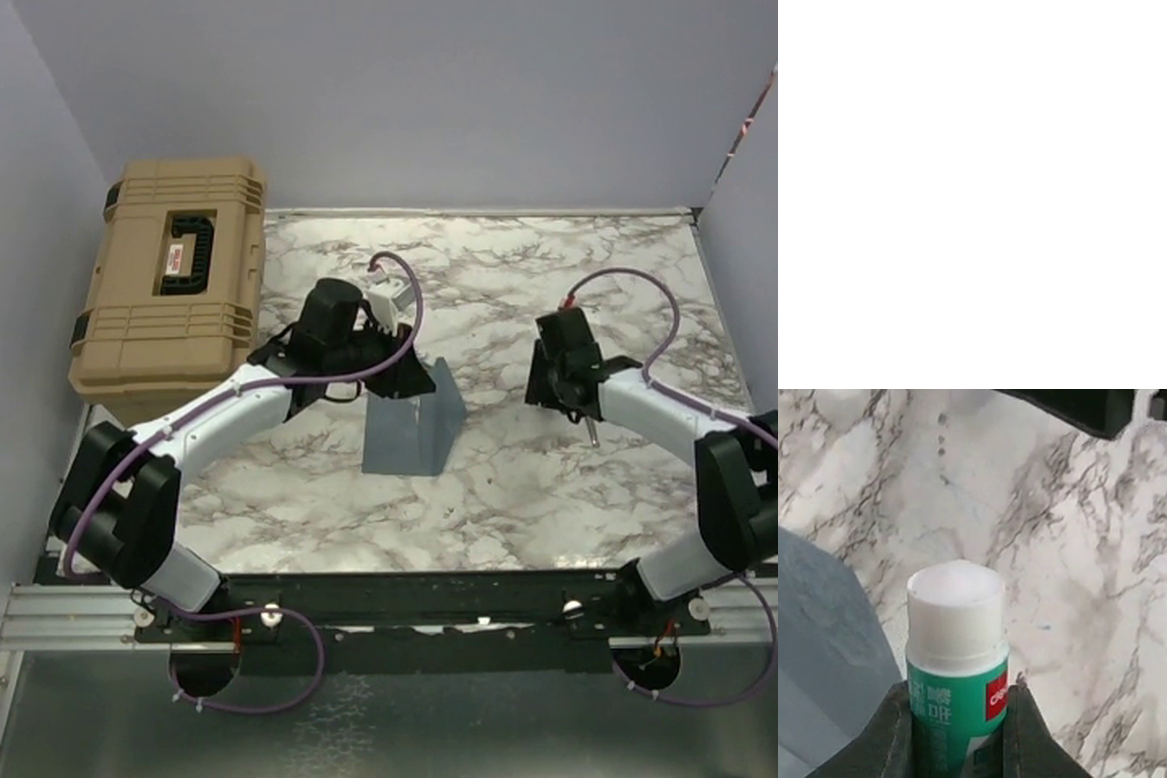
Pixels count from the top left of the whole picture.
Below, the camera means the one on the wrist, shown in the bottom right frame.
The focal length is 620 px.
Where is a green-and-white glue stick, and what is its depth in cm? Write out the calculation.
Position in the image: (954, 709)
Endpoints: (912, 727), (999, 727)
Apparent size = 999 - 912 = 87 px
Real size: about 1.6 cm
Depth = focal length * real size / apparent size = 620 * 1.6 / 87 = 11.4 cm
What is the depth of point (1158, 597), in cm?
43.0
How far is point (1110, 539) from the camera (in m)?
0.412
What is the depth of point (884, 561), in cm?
32.2
